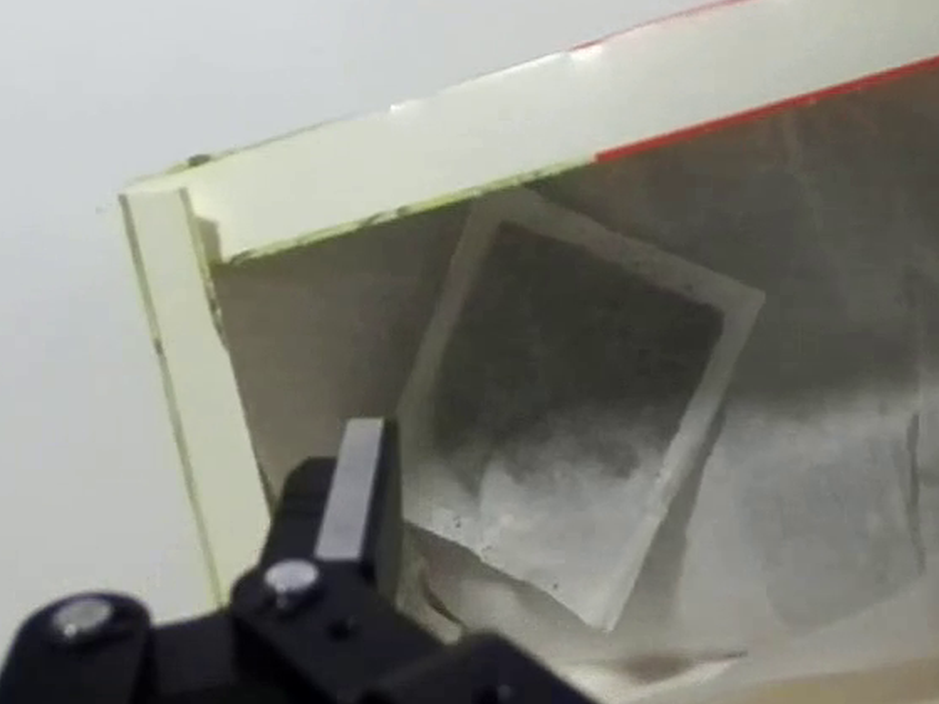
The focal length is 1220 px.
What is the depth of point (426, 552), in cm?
26.6
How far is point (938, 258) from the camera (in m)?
0.227
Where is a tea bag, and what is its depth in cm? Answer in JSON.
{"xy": [582, 341], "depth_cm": 24.5}
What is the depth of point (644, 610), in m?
0.247
